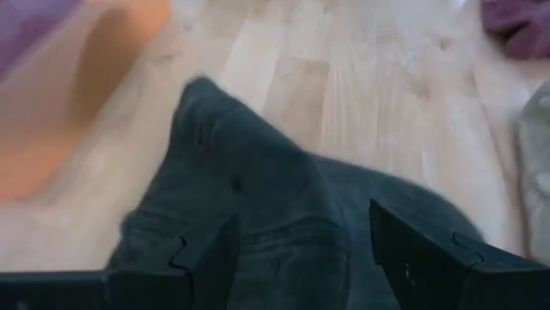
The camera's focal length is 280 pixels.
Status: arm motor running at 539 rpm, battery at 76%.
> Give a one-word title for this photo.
Laundry
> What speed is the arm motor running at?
The arm motor is running at 539 rpm.
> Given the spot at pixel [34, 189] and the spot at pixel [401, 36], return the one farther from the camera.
the spot at pixel [401, 36]
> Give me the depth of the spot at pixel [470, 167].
20.9cm
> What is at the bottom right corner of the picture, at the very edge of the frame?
It is a black finger or jaw of the gripper.
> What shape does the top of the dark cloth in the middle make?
It rises to a rounded peak on the left and slopes down to the right.
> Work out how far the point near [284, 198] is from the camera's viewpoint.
16.7cm
